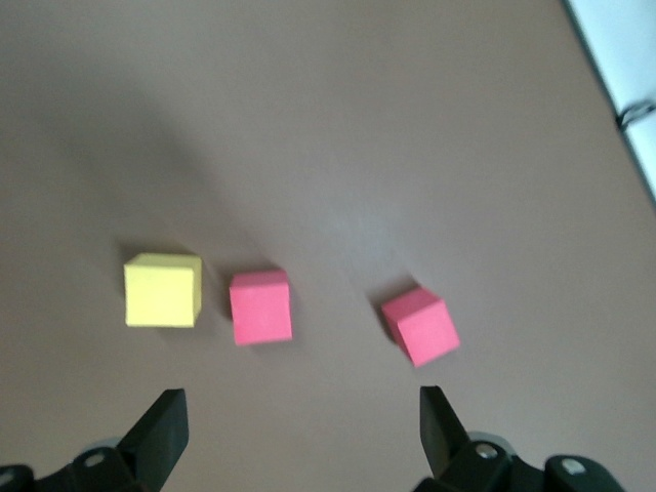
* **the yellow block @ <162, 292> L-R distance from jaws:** left by 6 inches
